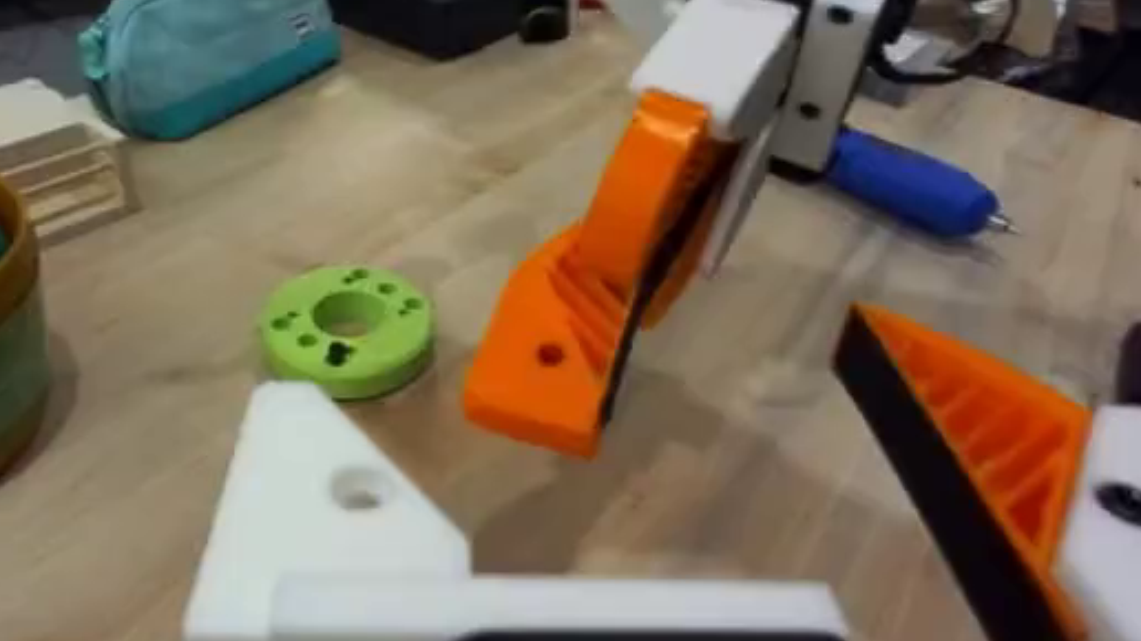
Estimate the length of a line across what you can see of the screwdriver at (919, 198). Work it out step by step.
Real span ≈ 4.5 cm
Edge pixels: (910, 221), (936, 160)
Span in the image = √((936 - 910)² + (221 - 160)²) = 66 px
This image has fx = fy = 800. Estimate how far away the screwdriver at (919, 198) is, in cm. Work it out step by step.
Depth = focal length × real span / span in the image = 800 × 4.5 / 66 = 54.5 cm
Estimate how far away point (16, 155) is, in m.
0.466
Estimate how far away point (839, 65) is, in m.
0.255
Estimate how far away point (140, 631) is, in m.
0.295
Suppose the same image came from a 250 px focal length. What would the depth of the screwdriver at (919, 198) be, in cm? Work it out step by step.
Depth = focal length × real span / span in the image = 250 × 4.5 / 66 = 17.0 cm
